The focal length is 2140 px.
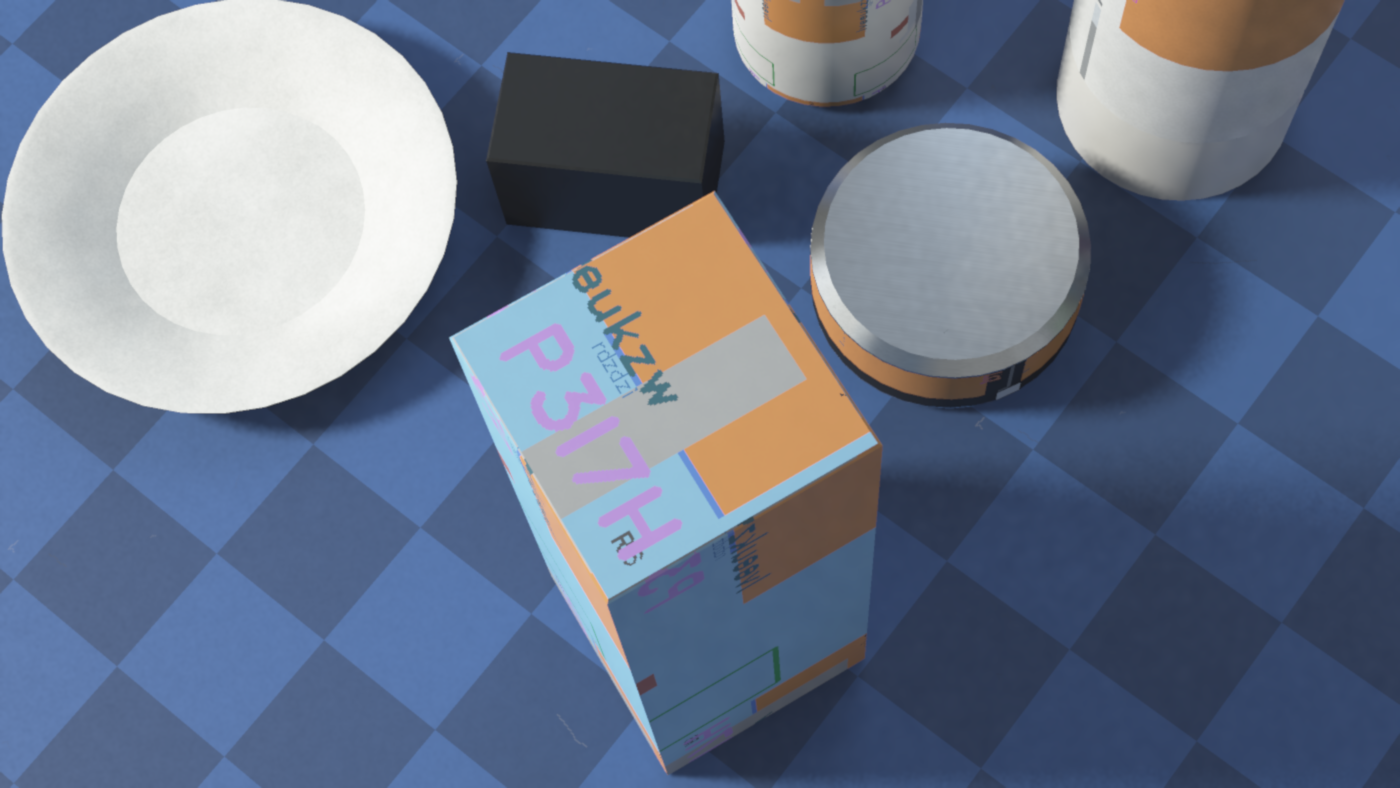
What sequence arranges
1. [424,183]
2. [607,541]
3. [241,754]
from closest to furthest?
1. [607,541]
2. [241,754]
3. [424,183]

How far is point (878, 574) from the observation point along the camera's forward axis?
2.132 feet

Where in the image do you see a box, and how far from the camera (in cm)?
(686, 475), 45.8 cm

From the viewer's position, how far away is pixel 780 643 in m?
0.56

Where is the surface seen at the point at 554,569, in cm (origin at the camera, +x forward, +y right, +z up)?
(60.7, -4.1, -5.0)

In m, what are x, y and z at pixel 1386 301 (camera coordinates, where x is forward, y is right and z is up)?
(0.672, 0.215, 0.029)

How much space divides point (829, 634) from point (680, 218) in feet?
0.51

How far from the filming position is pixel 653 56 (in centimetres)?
71.7

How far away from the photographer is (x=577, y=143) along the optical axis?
65.3 centimetres

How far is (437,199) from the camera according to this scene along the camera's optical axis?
2.238 feet

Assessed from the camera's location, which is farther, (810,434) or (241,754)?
(241,754)

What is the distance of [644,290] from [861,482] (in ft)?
0.21

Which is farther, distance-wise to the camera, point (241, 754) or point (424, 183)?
point (424, 183)

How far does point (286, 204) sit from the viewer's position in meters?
0.70

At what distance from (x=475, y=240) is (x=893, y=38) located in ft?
0.49

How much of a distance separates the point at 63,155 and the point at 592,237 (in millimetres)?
175

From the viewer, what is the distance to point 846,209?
654mm

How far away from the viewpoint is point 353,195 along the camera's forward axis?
70.0 cm
